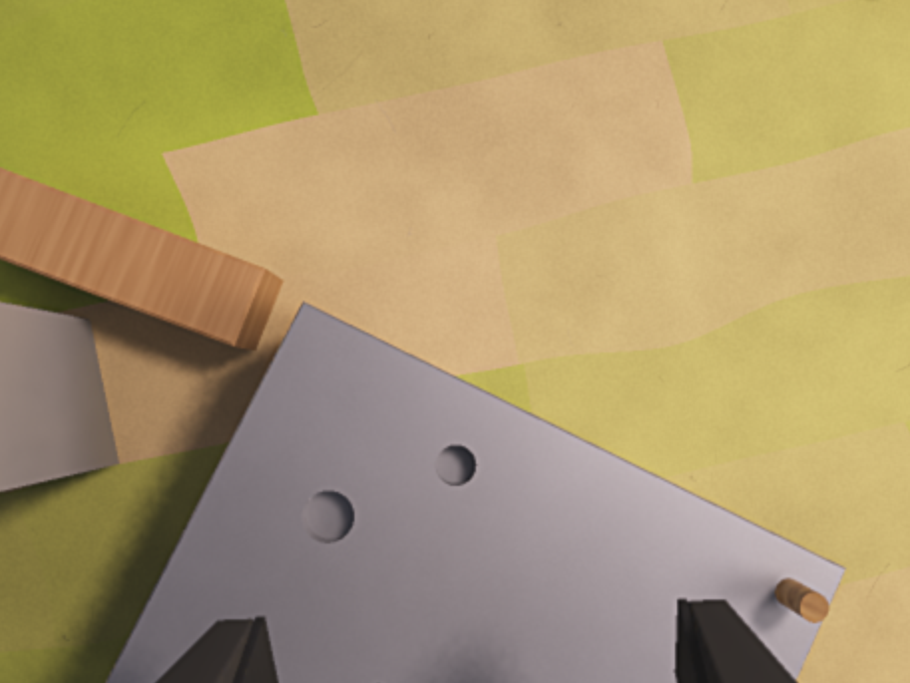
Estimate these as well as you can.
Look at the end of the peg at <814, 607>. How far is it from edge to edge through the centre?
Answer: 0.6 centimetres.
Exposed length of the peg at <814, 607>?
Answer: 1.5 centimetres.
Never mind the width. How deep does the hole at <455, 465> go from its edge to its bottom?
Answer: 0.6 centimetres.
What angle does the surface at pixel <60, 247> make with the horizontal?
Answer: 0°.
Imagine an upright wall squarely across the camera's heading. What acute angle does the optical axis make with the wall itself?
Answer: 3°.
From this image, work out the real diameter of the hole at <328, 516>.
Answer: 1.1 centimetres.
